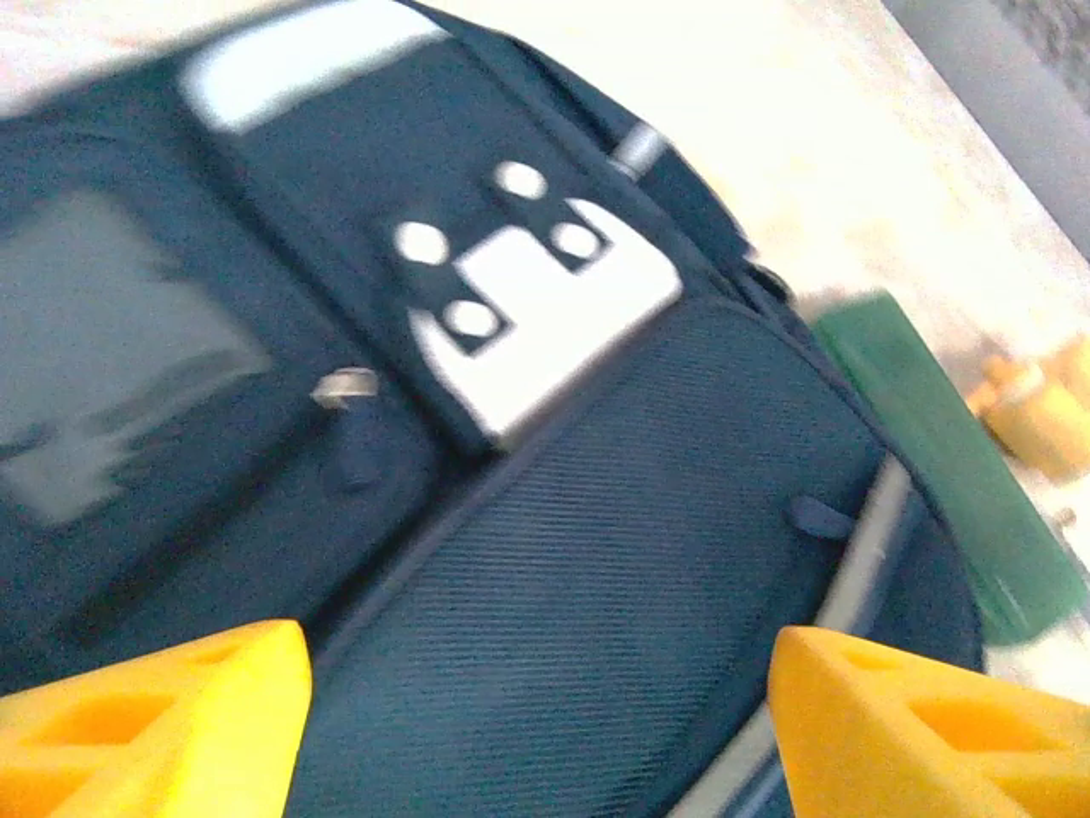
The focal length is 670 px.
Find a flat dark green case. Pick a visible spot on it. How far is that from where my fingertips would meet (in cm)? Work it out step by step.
Where the fingertips would meet: pixel (539, 659), depth ~ 9.4 cm
Flat dark green case: pixel (946, 460), depth ~ 35.6 cm
Ahead = object depth - fingertip depth = 35.6 - 9.4 = 26.2 cm
Right of the fingertips ~ 22.0 cm
Down from the fingertips ~ -1.0 cm
Distance = sqrt(ahead**2 + right**2 + down**2) = sqrt(26.2**2 + 22.0**2 + (-1.0)**2) = 34.2 cm
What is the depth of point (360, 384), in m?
0.222
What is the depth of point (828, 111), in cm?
51.0
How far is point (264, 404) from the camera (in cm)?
21.1
